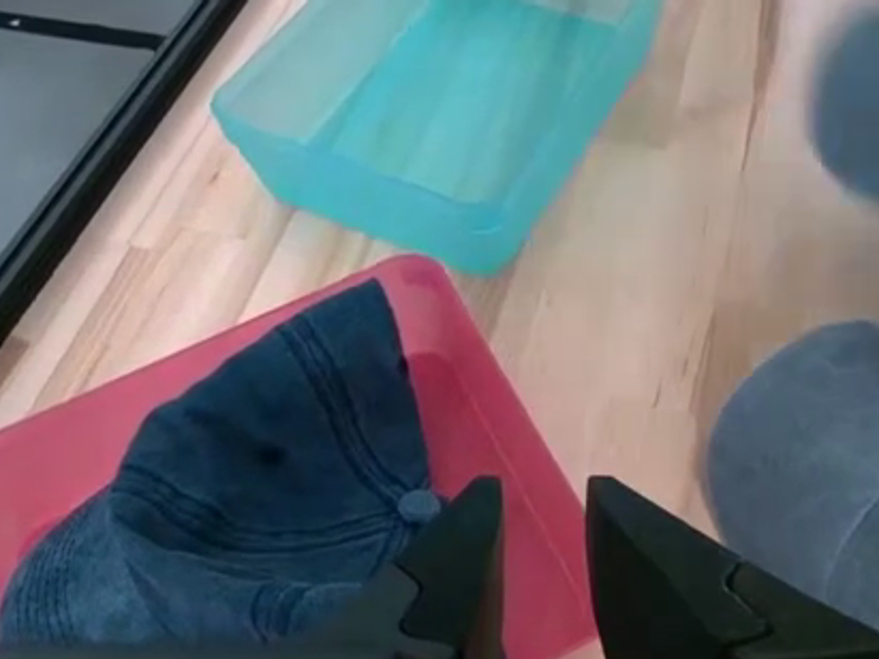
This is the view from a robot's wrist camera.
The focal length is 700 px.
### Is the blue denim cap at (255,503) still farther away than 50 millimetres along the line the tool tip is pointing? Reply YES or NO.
YES.

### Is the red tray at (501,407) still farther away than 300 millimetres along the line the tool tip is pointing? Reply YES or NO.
NO.

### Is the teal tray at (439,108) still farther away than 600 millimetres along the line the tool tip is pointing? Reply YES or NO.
NO.

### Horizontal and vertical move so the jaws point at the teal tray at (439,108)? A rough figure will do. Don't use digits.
Left forty-two millimetres and up seventy-six millimetres.

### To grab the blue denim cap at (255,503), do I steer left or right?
Left.

